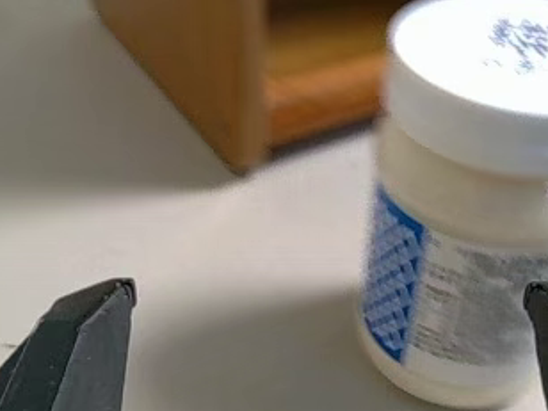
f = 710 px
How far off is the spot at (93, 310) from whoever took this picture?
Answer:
9.2 cm
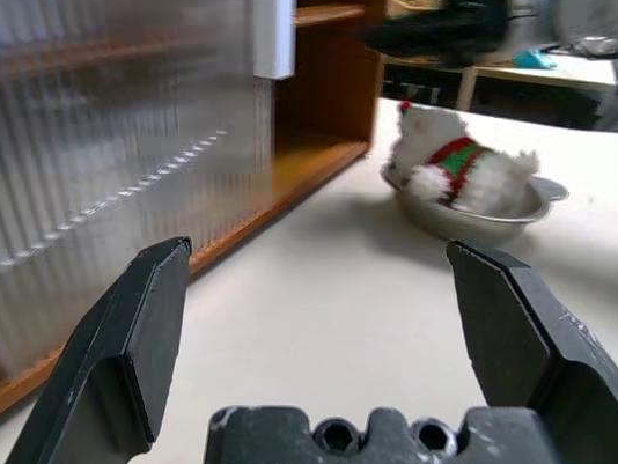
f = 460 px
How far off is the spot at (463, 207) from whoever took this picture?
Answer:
36.2 cm
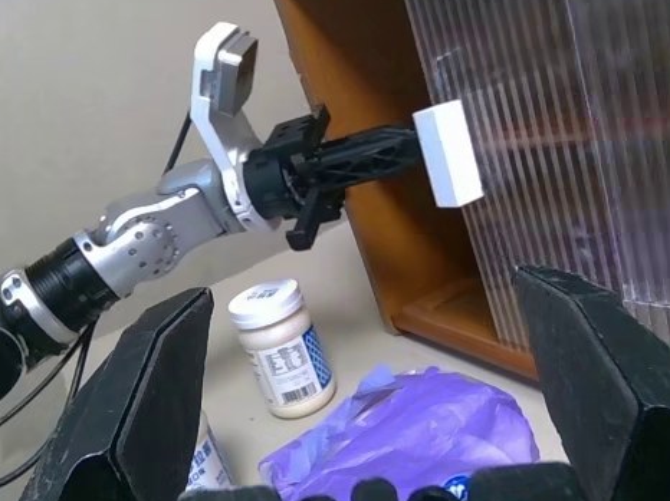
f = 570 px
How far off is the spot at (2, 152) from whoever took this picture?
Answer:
90.2 cm
